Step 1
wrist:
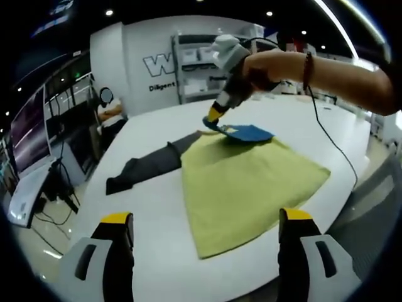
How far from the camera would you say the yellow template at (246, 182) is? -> 27.5 cm
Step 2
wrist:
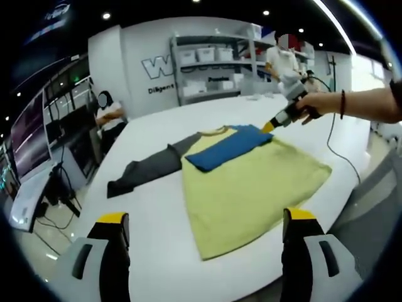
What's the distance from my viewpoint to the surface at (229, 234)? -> 18.1 cm
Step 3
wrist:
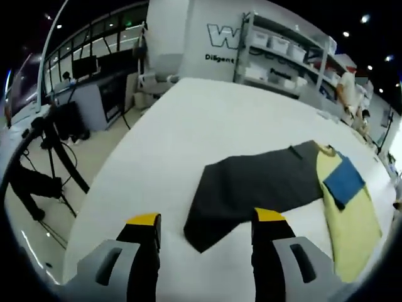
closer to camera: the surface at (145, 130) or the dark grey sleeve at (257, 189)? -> the dark grey sleeve at (257, 189)
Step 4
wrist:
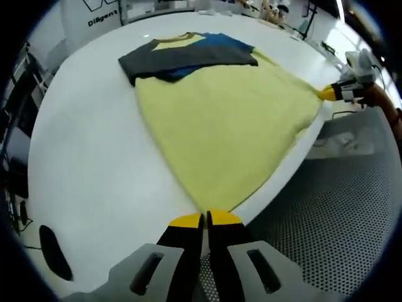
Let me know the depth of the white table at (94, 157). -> 13.3 cm
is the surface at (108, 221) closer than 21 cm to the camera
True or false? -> true
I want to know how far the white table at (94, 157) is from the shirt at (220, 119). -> 17.7 cm
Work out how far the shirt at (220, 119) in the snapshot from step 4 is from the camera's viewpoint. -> 17.0 cm
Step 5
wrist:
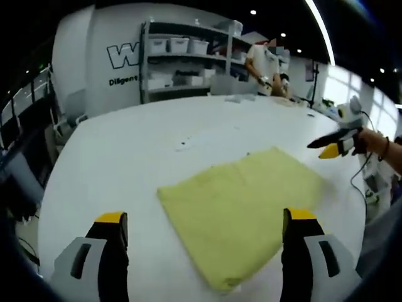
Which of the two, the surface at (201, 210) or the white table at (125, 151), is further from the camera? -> the white table at (125, 151)
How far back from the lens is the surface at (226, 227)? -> 17.9 cm
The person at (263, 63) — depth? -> 125.2 cm
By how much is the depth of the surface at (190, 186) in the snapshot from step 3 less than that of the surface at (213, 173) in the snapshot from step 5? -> 10.0 cm
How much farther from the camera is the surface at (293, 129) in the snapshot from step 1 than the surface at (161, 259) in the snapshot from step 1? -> 34.0 cm
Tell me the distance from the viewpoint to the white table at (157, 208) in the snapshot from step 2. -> 24.6 cm
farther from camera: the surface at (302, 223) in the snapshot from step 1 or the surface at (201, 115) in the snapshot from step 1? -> the surface at (201, 115) in the snapshot from step 1
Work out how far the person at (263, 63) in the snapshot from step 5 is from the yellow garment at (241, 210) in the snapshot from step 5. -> 170.8 cm
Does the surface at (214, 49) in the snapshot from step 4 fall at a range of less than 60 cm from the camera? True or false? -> true
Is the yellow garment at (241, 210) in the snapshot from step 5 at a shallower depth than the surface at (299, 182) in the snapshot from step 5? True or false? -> true
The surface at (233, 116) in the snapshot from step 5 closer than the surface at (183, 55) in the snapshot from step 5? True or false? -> true
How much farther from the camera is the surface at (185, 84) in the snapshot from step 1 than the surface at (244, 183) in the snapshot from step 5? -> 190.8 cm
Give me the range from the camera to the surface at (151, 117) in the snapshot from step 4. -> 16.2 cm
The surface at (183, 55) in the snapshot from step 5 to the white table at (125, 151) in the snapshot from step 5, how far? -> 192.8 cm
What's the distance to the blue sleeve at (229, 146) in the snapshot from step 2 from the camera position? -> 40.9 cm
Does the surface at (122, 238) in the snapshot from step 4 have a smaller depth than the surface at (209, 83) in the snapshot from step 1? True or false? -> true
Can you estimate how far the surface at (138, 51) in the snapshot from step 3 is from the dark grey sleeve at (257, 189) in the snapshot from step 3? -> 236.1 cm
